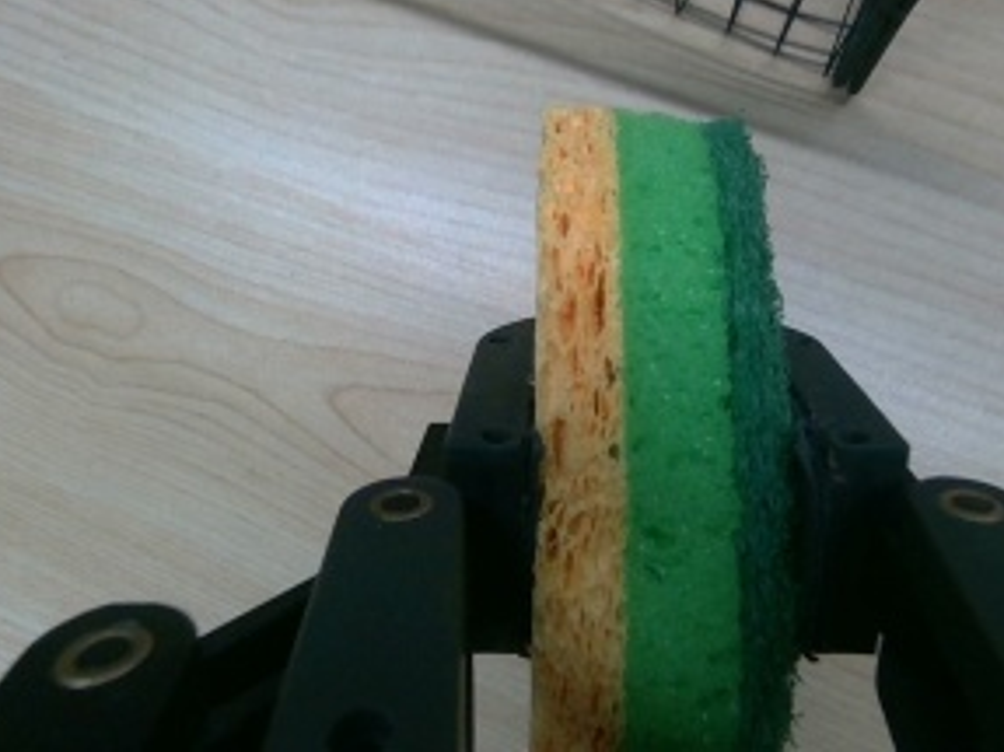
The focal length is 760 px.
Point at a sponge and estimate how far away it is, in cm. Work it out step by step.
Location: (666, 592)
Endpoints: (539, 428), (784, 430)
Apparent size = √((784 − 539)² + (430 − 428)²) = 245 px
True size ≈ 2.5 cm
Distance = focal length × true size ÷ apparent size = 760 × 2.5 ÷ 245 = 7.8 cm
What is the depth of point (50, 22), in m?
0.209
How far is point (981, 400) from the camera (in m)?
0.174
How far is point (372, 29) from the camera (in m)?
0.201
